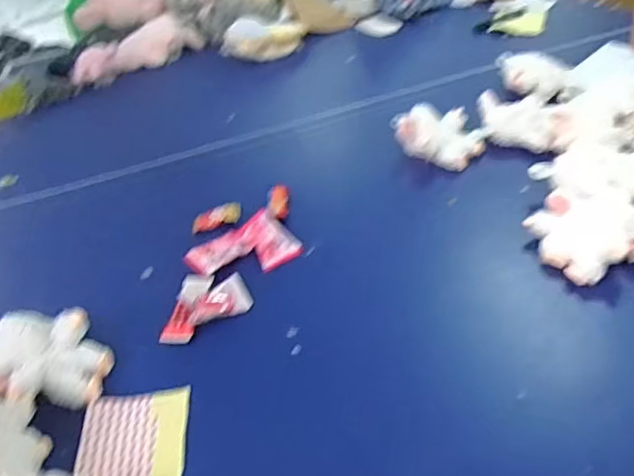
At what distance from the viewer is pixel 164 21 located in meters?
1.30

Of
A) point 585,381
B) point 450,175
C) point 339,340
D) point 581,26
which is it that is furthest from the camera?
point 581,26

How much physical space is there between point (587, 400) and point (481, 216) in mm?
261

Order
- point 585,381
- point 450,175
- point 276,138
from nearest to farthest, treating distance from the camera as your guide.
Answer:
point 585,381
point 450,175
point 276,138

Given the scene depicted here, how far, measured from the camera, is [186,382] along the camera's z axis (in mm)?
585

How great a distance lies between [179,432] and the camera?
1.761 ft

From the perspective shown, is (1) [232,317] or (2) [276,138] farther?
(2) [276,138]

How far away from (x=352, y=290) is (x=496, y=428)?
21.4 centimetres

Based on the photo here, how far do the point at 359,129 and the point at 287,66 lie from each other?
373mm

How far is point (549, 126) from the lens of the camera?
2.595ft

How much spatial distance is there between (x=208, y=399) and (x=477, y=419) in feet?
0.83

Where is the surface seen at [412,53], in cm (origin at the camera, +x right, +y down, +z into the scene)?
(19.9, -38.7, 114.1)

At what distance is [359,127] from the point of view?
2.947ft

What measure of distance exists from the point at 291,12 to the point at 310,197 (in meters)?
0.66

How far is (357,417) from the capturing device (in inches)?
20.92

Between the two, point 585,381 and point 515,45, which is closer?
point 585,381

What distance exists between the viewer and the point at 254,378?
0.57 meters

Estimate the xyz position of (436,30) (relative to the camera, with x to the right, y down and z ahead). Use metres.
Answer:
(0.257, -0.448, 1.174)

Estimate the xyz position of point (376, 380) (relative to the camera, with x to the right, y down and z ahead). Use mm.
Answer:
(58, 138, 563)

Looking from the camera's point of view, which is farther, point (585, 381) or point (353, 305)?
point (353, 305)

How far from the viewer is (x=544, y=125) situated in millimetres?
792

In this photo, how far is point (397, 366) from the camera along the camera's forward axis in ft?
1.89

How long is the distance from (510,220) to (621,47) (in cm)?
52.5
